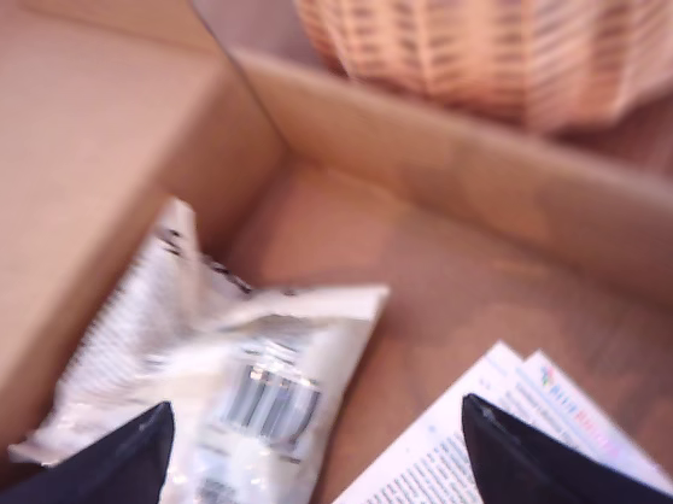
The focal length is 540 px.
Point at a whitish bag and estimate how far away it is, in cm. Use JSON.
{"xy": [253, 367], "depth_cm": 18.0}
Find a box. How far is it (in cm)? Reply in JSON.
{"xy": [50, 163], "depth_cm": 22.5}
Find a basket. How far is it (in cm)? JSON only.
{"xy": [543, 65], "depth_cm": 16.3}
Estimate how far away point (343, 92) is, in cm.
17.6
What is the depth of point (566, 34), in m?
0.153
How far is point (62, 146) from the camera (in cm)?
22.6
